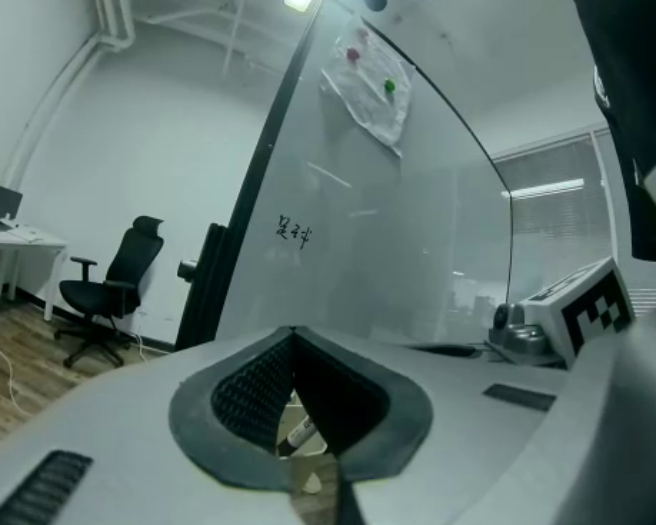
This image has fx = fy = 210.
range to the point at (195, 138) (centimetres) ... 163
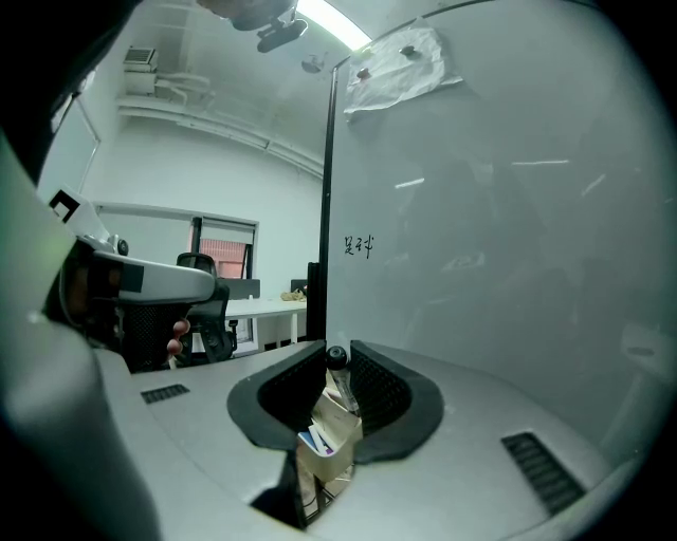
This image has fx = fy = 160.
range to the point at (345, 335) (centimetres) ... 22
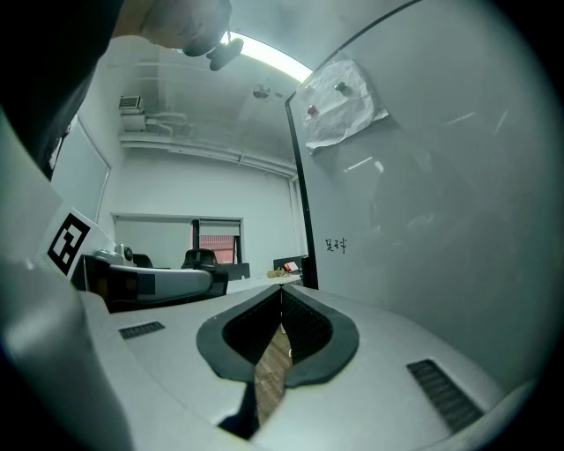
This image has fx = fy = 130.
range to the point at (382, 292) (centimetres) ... 18
